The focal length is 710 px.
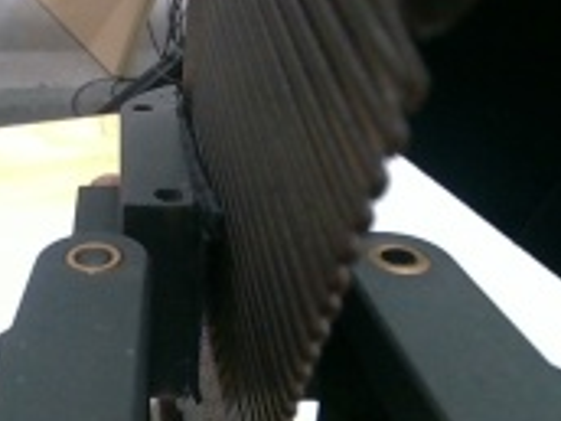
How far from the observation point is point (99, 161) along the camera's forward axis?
17.64 inches

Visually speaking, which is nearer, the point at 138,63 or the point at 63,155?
the point at 63,155

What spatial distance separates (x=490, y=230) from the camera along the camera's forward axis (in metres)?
0.55

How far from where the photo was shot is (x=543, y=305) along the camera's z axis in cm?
50.2

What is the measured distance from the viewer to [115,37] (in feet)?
6.26

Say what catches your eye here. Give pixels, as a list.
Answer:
- dark ribbed comb [298,138]

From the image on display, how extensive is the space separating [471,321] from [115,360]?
3.3 cm

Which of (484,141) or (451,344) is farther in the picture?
(484,141)

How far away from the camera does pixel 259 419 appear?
0.08 m

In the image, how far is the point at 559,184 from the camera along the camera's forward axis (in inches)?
47.34

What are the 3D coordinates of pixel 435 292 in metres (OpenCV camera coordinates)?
(0.015, 0.008, 0.076)

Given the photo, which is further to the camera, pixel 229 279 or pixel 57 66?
pixel 57 66

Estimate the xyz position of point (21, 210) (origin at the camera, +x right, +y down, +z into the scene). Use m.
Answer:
(-0.139, 0.001, 0.366)

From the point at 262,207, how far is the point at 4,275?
0.28 metres

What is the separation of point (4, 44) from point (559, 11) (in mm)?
1362

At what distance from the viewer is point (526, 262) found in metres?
0.54

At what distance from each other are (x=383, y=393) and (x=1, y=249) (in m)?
0.30

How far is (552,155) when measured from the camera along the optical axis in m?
1.20
